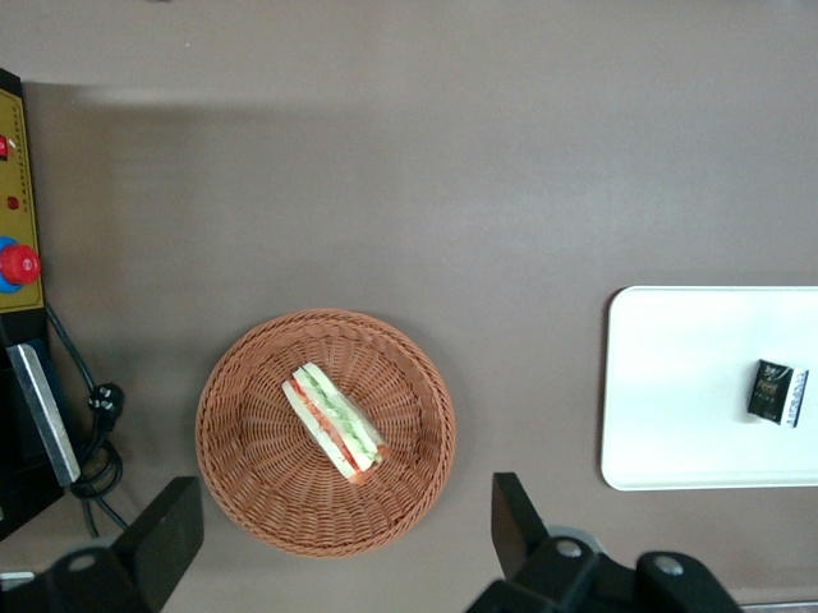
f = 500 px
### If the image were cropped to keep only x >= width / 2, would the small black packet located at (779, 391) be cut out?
No.

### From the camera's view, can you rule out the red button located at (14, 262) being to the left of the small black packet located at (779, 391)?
No.

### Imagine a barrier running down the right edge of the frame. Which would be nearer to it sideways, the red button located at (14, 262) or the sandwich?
The sandwich.

